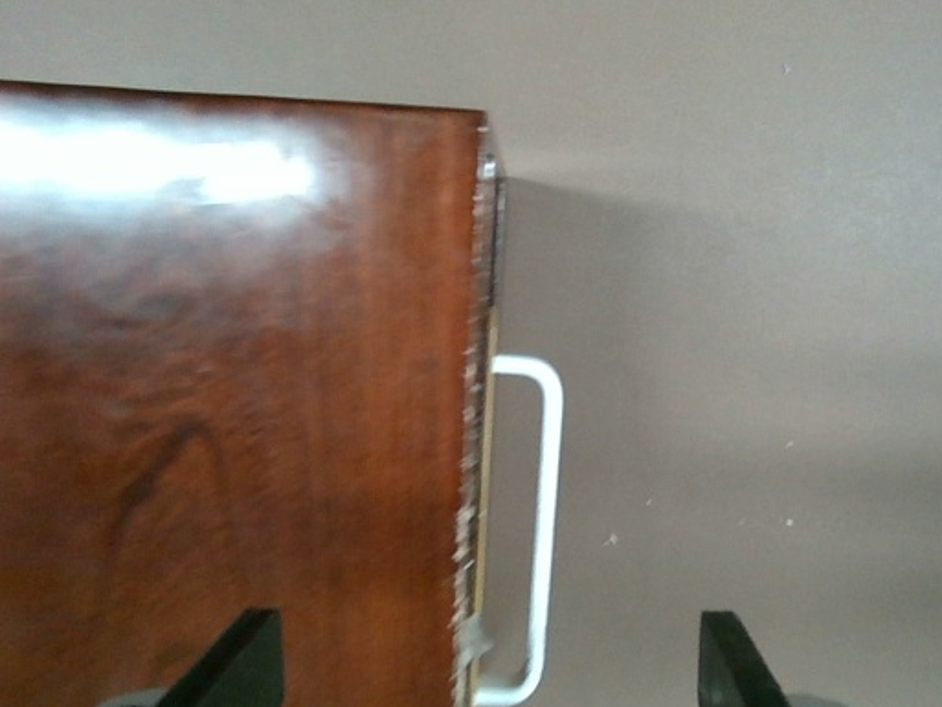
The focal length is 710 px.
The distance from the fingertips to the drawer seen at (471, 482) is 0.11 m.
